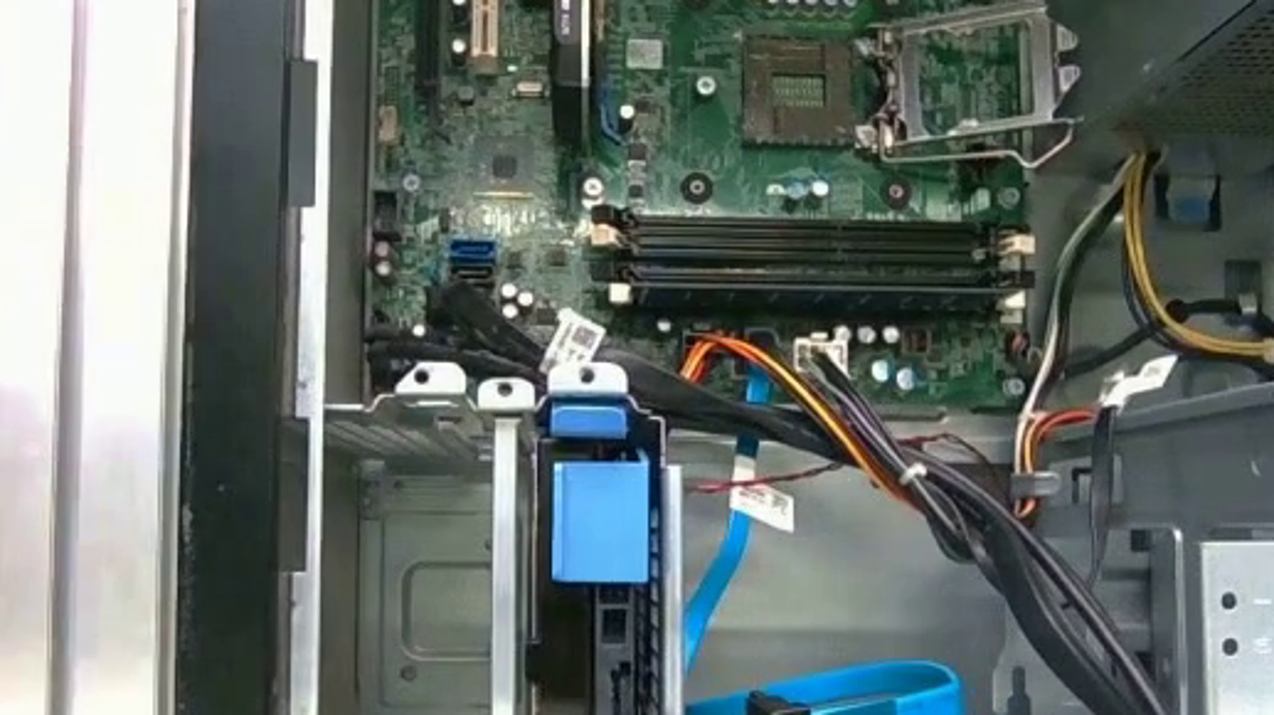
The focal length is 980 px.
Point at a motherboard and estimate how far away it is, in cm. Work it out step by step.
Location: (637, 80)
Opposite edges: (375, 139), (974, 139)
Size in pixels = 974 − 375 = 599 px
Real size ≈ 22.1 cm
Depth = focal length × real size ÷ size in pixels = 980 × 22.1 ÷ 599 = 36.2 cm
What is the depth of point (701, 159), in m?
0.363
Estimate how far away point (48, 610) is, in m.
0.360
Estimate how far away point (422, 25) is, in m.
0.354
